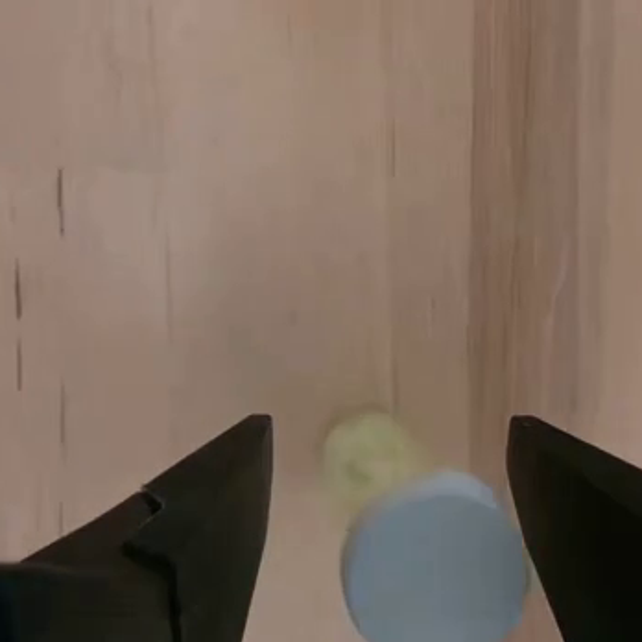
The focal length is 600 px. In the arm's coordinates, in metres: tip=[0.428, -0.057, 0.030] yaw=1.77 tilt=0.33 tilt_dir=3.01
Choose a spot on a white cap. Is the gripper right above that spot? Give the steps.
White cap: at (432, 565)
Where the gripper would land: (403, 436)
Gap right in the image ≈ -0.003 m
Gap up in the image ≈ -0.011 m
Image right, in the arm's axes = (cos(yaw), sin(yaw)) = (cos(1.77), sin(1.77)) = (-0.198, 0.980)
Image up, in the arm's axes = (-sin(yaw), cos(yaw)) = (-0.980, -0.198)
Move = gap right * image right + gap up * image up = -0.003 * (-0.198, 0.980) + (-0.011) * (-0.980, -0.198) = (0.011, -0.001) m
Goal = tip + move = (0.428, -0.057) + (0.011, -0.001) = (0.439, -0.058) m
Length of the move = sqrt(0.011^2 + (-0.001)^2) = 0.011 m
Lined up (within 0.02 m)? 0.011 < 0.02, so yes
